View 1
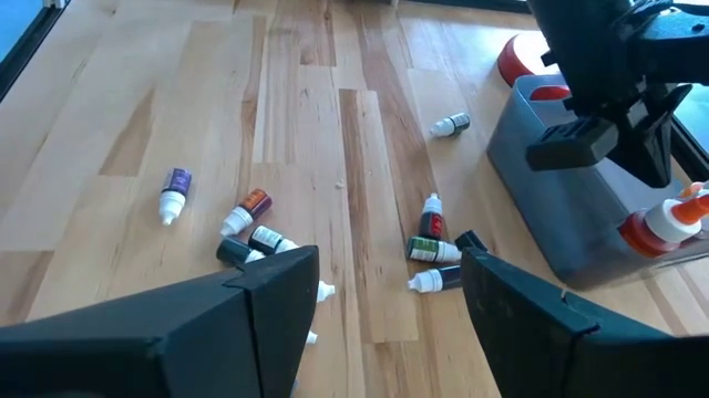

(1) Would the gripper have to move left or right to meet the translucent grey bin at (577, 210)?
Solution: Right
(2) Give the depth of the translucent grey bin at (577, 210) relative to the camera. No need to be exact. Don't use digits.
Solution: Twenty-eight centimetres
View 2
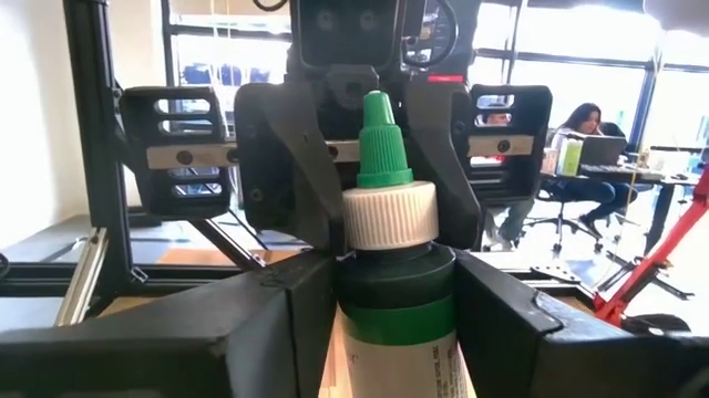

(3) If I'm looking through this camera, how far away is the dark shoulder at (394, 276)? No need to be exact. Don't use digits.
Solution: Nine centimetres
